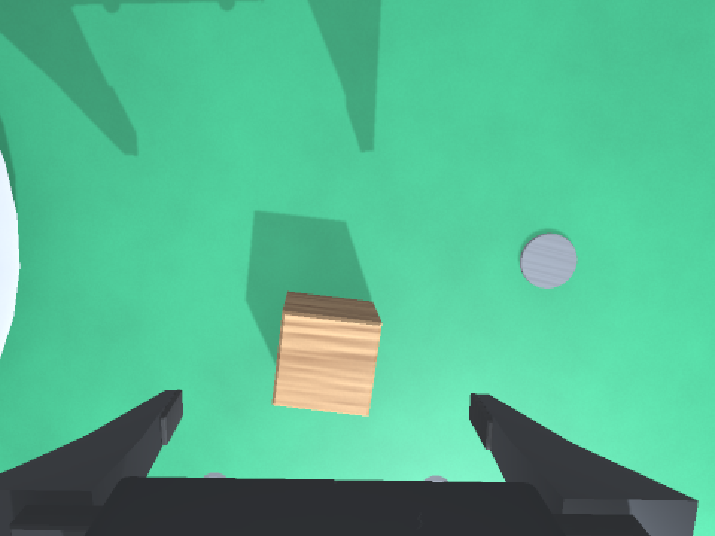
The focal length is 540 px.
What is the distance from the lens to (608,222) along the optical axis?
0.213m

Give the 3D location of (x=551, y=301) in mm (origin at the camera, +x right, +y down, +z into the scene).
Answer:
(74, 13, 217)

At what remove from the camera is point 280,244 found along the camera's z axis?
206 mm

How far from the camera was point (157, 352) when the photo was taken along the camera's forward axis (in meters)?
0.209

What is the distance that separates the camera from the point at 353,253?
208 mm

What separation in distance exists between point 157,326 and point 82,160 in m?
0.069

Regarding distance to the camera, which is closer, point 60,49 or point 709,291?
point 60,49

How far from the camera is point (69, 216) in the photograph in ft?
0.650

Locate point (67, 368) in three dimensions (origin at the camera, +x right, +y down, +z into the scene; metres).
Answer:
(-0.115, 0.040, 0.207)

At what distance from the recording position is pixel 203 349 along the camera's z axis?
0.689ft

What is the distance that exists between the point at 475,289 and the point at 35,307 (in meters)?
0.172

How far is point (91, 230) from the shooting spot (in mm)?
199

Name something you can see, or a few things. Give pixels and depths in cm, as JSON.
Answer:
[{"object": "cube", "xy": [326, 353], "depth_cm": 17.9}, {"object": "coin", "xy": [548, 261], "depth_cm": 21.2}]

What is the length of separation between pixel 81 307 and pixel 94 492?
0.134 meters

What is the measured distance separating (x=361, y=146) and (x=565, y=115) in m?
0.075

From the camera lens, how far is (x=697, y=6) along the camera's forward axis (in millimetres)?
203
